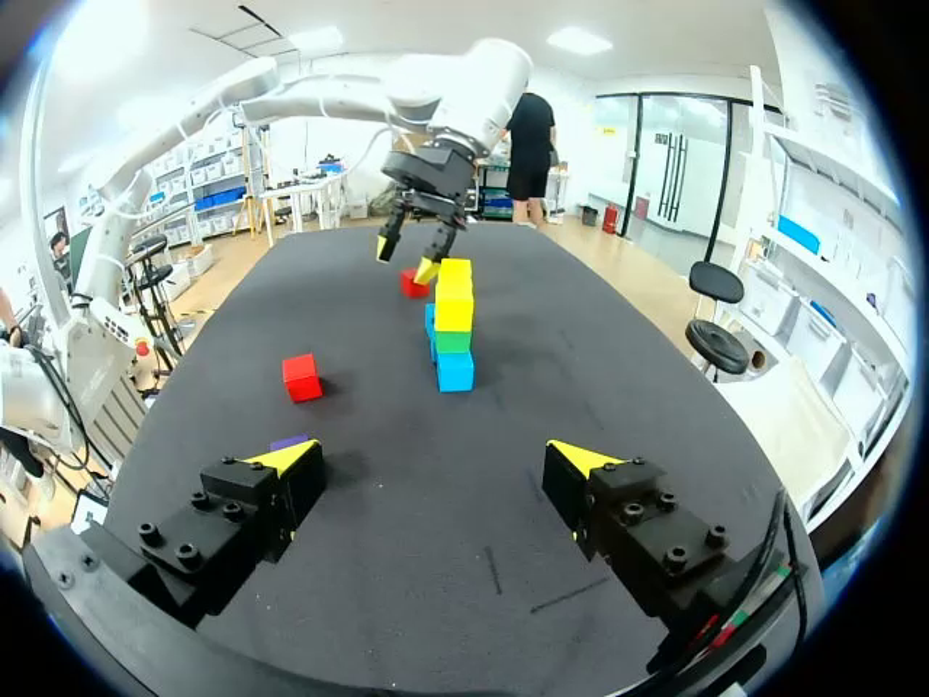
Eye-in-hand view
Operator: Looking at the front of a transparency of this image, is the blue cube at <456, 366> on the right or left of the red cube at <301, 378>?
Robot: right
Operator: Is a small leftward camera yaw a good way to centre the red cube at <301, 378>?
Robot: yes
